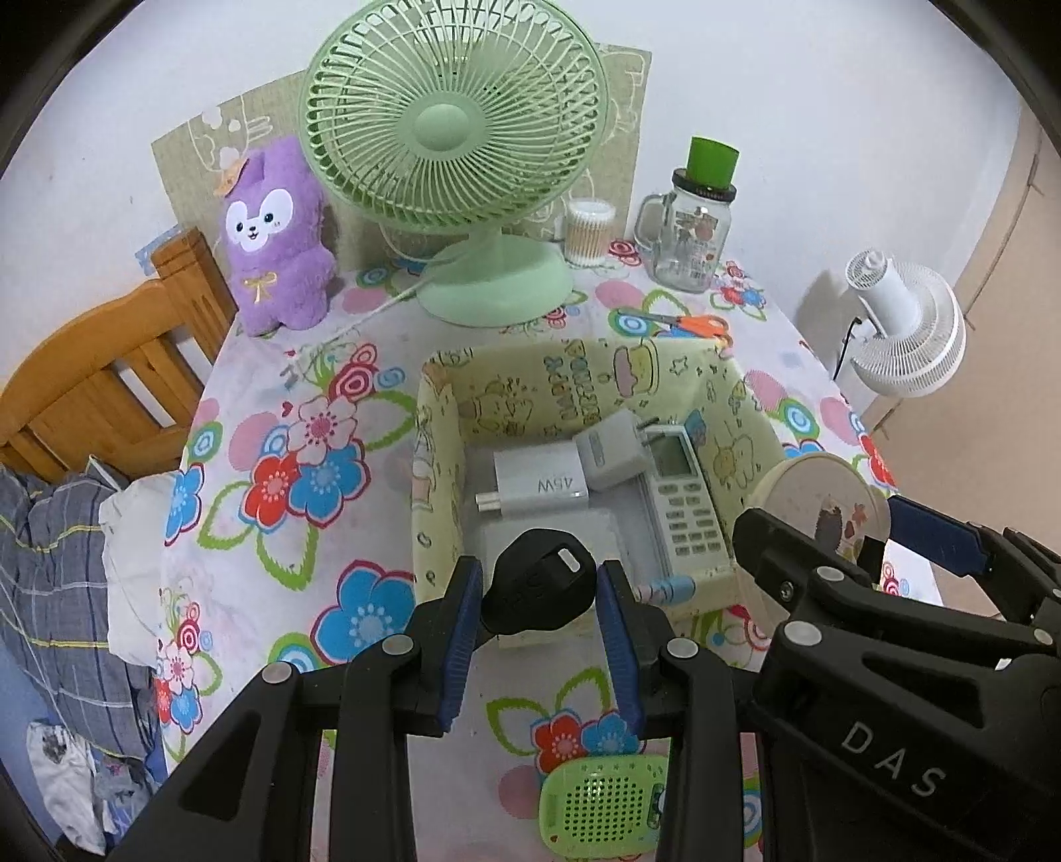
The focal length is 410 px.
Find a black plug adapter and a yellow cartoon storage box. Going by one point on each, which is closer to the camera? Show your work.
Black plug adapter: at (536, 587), depth ≈ 12.1 cm
Yellow cartoon storage box: at (438, 458), depth ≈ 20.9 cm
Depths: 12.1 < 20.9
Closer to the camera: black plug adapter
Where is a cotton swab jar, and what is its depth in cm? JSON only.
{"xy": [587, 229], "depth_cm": 41.4}
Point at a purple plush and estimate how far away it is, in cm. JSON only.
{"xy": [272, 239], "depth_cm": 30.7}
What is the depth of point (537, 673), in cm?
22.7
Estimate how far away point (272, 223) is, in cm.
29.9
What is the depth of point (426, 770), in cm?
19.0
